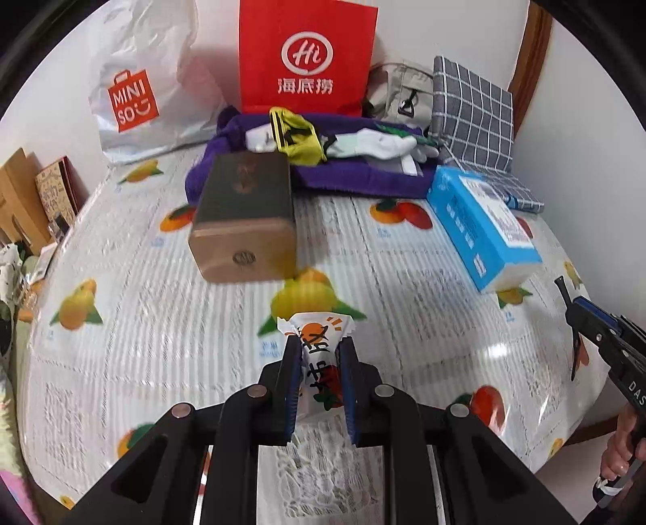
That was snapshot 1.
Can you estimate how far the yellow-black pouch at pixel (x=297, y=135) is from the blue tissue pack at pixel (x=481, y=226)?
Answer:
0.253 meters
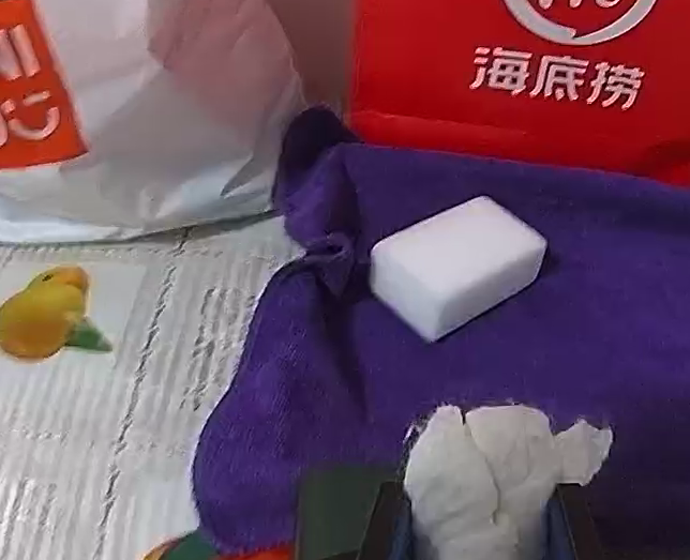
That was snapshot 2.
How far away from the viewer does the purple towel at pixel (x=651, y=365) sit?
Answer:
Looks like 0.314 meters.
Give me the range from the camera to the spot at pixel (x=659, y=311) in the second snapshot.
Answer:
Close to 0.340 meters.
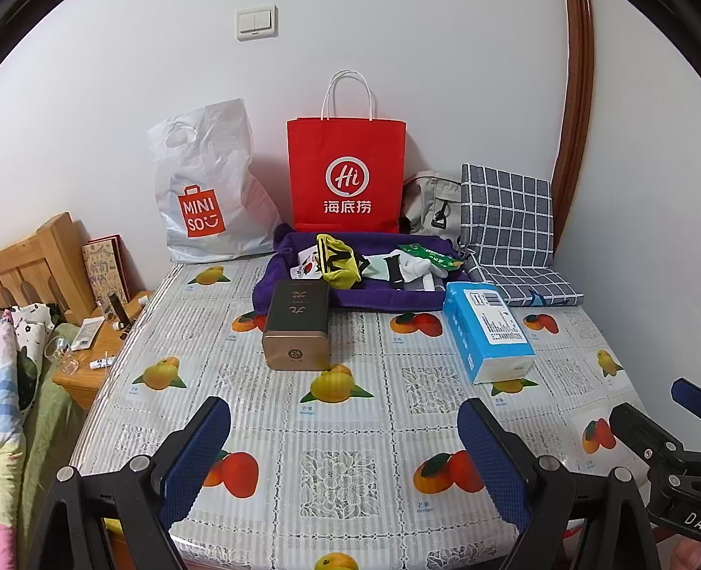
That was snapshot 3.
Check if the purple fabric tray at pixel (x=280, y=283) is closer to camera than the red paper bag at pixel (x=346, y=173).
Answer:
yes
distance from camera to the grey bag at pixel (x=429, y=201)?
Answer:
Looks like 0.627 meters.
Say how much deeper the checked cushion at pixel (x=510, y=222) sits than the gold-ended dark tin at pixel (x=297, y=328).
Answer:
By about 0.226 meters.
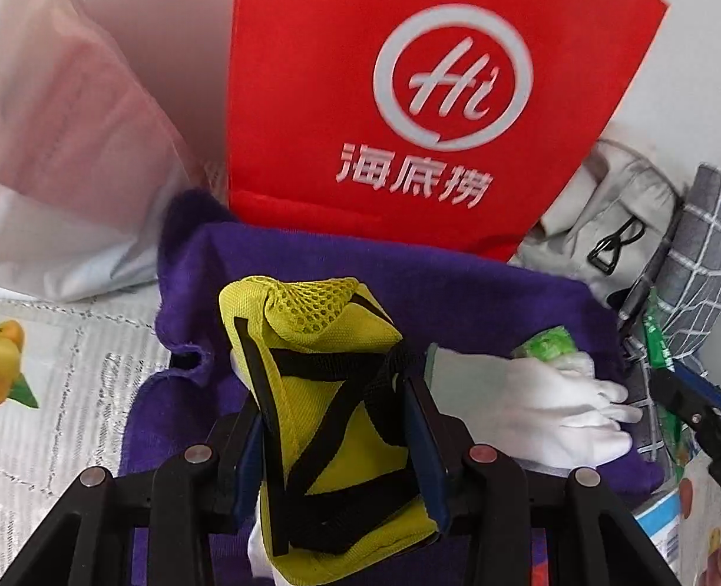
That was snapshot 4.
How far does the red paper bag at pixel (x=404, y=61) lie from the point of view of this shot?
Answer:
It's about 0.148 meters away.
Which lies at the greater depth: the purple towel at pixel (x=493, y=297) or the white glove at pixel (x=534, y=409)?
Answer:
I'd go with the purple towel.
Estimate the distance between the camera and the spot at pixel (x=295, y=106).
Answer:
It's 0.168 meters away.
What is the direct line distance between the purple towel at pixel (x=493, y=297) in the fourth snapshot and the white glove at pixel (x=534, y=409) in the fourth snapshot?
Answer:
About 0.098 meters apart.
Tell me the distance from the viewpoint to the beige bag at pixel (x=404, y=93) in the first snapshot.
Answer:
0.366 meters.
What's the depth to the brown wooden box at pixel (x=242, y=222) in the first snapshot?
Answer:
Looks like 0.164 meters.
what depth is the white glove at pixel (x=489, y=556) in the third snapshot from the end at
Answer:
About 0.102 meters.
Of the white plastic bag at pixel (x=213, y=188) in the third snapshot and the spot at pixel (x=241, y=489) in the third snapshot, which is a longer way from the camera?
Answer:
That's the white plastic bag at pixel (x=213, y=188) in the third snapshot.
